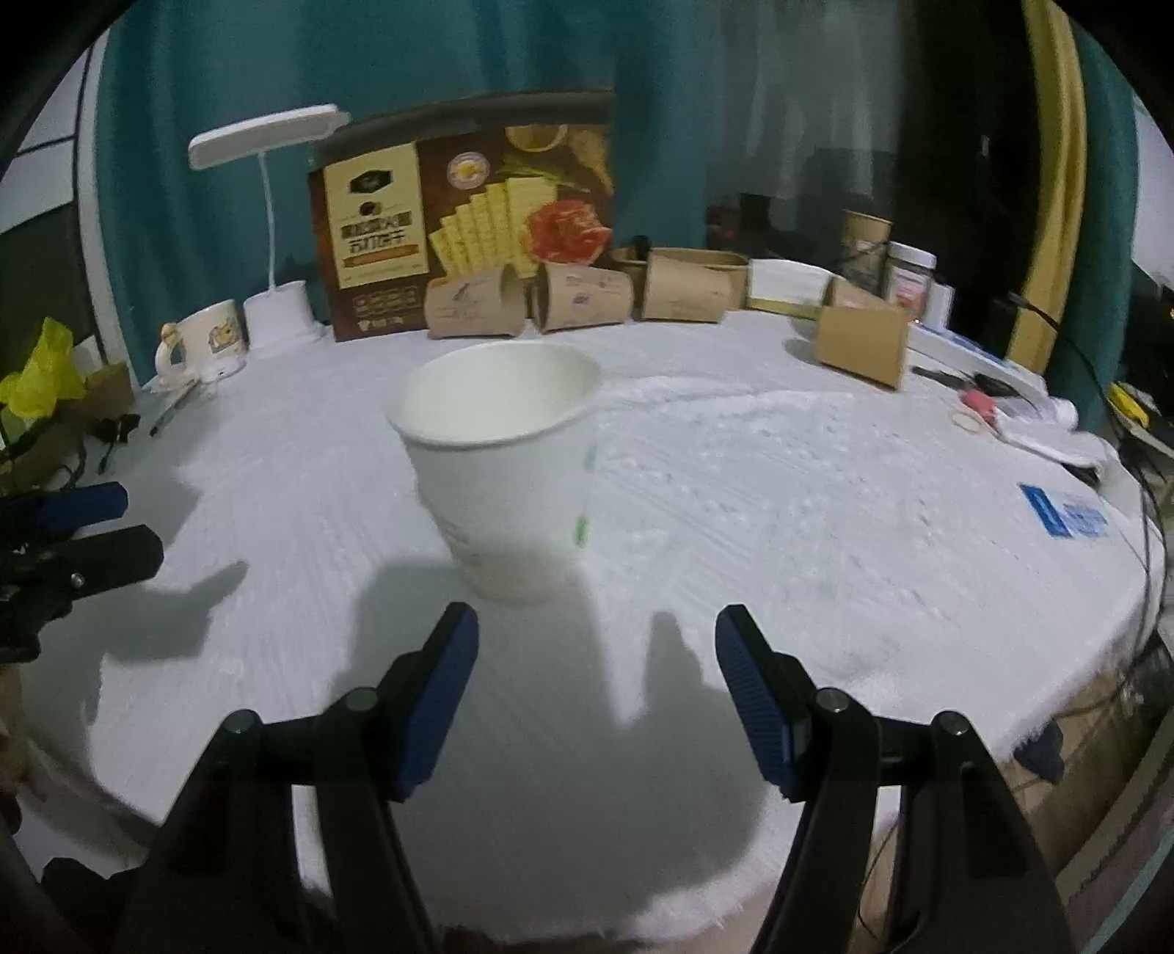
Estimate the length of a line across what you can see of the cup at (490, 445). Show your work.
Physical size: about 9.8 cm
Edges: (479, 591), (499, 342)
Apparent size = sqrt((499 - 479)^2 + (591 - 342)^2) = 250 px
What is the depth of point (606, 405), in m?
0.303
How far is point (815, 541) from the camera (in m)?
0.196
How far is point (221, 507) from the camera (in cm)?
22.2
